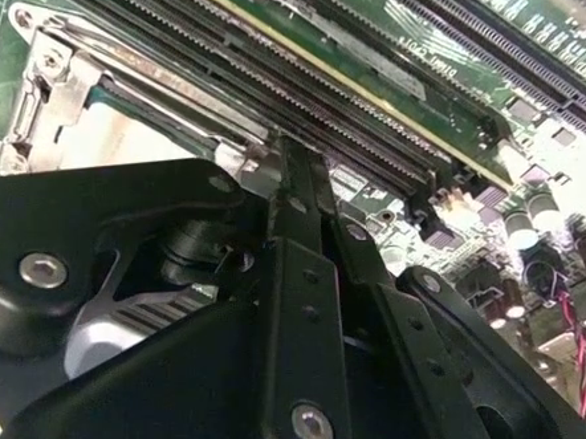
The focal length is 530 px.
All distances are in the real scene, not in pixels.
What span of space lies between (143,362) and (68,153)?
121 mm

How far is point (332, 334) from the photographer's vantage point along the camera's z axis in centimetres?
8.1

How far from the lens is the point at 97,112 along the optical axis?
0.512 ft

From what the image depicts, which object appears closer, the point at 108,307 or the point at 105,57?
the point at 108,307

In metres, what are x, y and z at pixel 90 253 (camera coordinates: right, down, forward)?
(-0.030, 0.005, 0.076)

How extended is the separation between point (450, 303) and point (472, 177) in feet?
0.155

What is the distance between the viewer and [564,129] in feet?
0.490

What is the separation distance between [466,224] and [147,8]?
109mm

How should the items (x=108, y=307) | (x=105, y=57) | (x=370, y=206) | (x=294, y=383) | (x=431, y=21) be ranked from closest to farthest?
1. (x=294, y=383)
2. (x=108, y=307)
3. (x=431, y=21)
4. (x=105, y=57)
5. (x=370, y=206)

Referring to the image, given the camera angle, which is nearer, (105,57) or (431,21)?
(431,21)

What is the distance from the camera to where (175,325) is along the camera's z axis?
7.8 cm

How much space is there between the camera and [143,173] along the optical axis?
0.328 ft

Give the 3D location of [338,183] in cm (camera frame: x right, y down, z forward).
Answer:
(1.5, -1.2, 17.2)

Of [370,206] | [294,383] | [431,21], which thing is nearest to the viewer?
[294,383]

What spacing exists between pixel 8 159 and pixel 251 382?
5.77 inches

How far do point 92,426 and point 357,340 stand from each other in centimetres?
5.2

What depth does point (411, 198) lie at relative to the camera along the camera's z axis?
0.164 m

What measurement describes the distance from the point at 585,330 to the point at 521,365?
90mm

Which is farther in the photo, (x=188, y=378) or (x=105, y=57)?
(x=105, y=57)

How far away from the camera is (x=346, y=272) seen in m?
0.110

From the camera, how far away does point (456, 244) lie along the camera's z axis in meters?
0.182

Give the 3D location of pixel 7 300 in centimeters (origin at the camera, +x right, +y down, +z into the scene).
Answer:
(-3.6, 1.0, 6.4)

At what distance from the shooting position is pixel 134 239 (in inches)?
3.67
